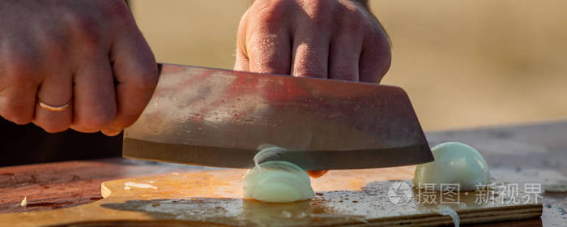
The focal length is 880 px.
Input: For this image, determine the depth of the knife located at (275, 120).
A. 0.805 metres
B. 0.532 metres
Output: B
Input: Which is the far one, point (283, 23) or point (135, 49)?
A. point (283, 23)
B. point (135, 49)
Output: A
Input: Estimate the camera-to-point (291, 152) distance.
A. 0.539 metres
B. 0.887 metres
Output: A
